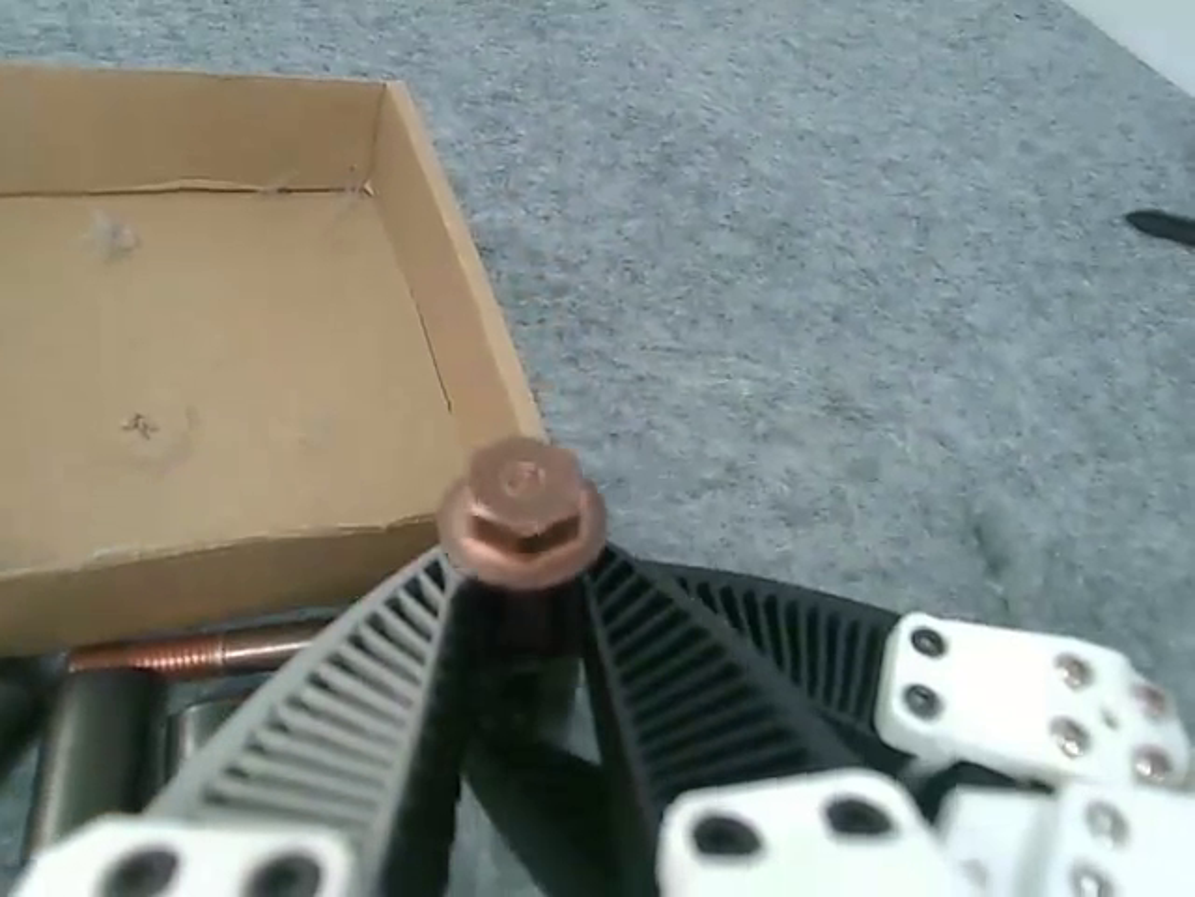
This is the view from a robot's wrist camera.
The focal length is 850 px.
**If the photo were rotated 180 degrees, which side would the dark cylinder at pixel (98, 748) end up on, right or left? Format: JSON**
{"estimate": "right"}

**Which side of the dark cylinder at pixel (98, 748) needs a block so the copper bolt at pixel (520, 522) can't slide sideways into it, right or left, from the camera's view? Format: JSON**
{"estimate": "right"}

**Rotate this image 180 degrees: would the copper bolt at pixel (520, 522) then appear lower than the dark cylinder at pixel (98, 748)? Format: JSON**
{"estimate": "yes"}

